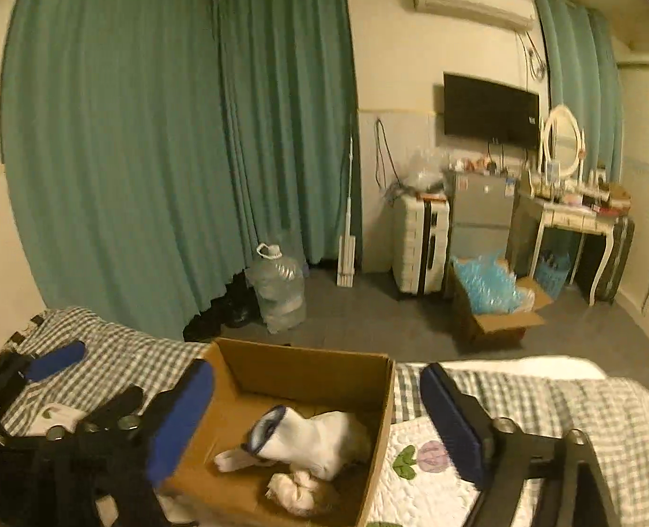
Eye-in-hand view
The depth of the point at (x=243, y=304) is 5.7 ft.
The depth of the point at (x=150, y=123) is 3.6 ft.
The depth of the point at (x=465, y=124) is 5.0 ft.
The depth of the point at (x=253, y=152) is 6.2 ft.
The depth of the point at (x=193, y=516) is 0.7 ft.
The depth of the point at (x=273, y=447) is 0.7 ft.
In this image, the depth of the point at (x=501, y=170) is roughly 5.1 ft.
